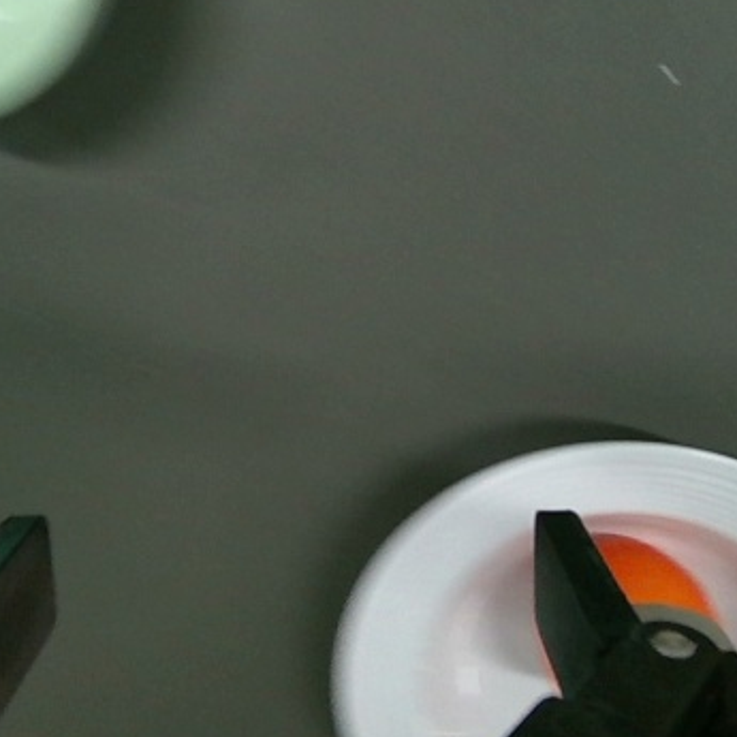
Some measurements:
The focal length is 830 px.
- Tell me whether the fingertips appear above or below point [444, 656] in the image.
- above
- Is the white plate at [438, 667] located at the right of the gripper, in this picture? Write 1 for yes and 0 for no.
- 1
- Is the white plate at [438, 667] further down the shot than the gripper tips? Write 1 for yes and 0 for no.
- 1
